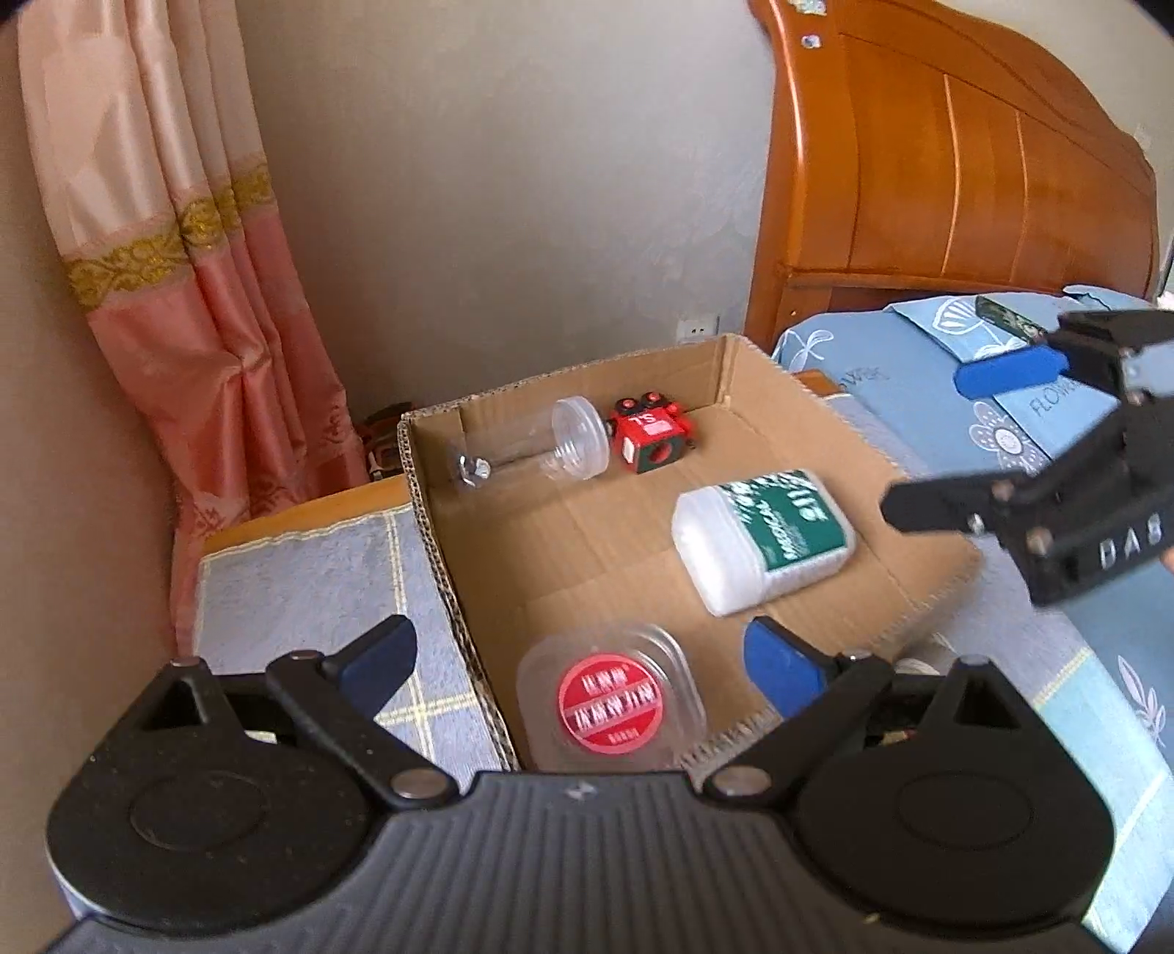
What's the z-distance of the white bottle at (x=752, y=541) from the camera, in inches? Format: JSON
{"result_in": 10.2}
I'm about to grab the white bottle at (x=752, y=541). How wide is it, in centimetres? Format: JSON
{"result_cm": 6.3}
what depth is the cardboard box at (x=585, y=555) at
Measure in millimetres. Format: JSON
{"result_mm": 315}
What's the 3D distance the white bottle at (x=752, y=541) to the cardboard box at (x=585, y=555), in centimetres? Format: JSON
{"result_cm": 10.0}
